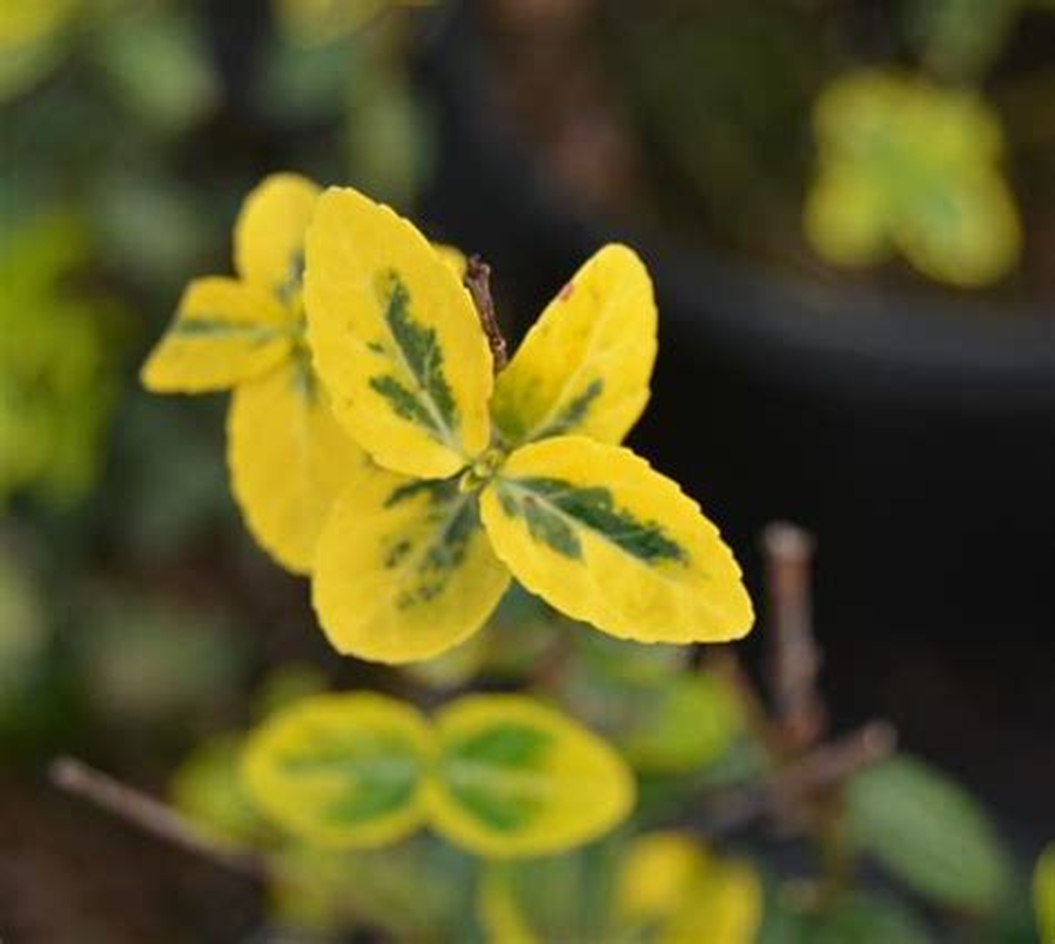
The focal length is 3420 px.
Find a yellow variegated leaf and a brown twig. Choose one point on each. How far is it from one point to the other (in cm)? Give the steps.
Yellow variegated leaf: at (395, 339), depth: about 26.4 cm
Brown twig: at (793, 635), depth: about 36.1 cm
Difference in the image plane: about 4.7 cm
Depth difference = 36.1 - 26.4 = 9.7 cm
Total distance = sqrt(difference in the image plane^2 + depth difference^2) = sqrt(4.7^2 + 9.7^2) = 10.8 cm
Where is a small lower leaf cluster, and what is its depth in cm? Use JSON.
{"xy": [437, 773], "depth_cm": 31.8}
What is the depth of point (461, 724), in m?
0.318
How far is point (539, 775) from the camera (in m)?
0.314
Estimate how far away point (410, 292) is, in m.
0.262
